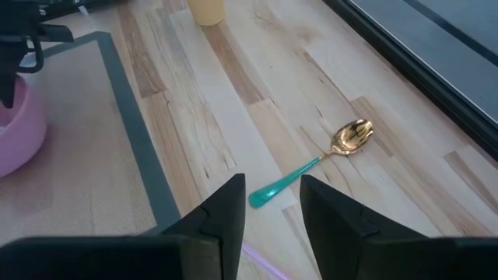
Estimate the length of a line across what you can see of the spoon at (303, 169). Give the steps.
Actual span ≈ 17.0 cm
Edge pixels: (250, 205), (372, 124)
Apparent span = √((372 − 250)² + (205 − 124)²) = 146 px
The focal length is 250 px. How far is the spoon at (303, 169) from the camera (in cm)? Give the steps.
Depth = focal length × actual span / apparent span = 250 × 17.0 / 146 = 29.1 cm
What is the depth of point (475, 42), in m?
0.39
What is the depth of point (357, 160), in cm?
29.1
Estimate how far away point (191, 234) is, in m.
0.06
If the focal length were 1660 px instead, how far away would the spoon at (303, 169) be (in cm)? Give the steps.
Depth = focal length × actual span / apparent span = 1660 × 17.0 / 146 = 193.3 cm
